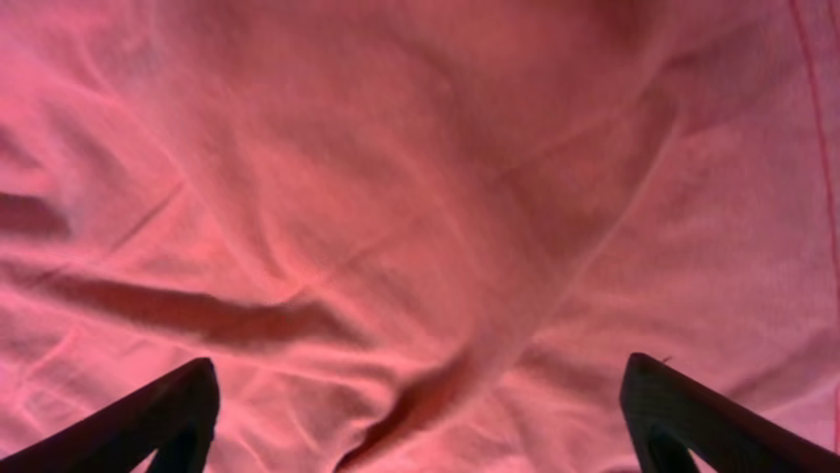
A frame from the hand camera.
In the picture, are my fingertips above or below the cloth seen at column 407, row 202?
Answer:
Below.
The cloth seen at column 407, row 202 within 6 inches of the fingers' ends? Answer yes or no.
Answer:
Yes.
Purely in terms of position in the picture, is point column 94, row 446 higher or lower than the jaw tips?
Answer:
Lower.
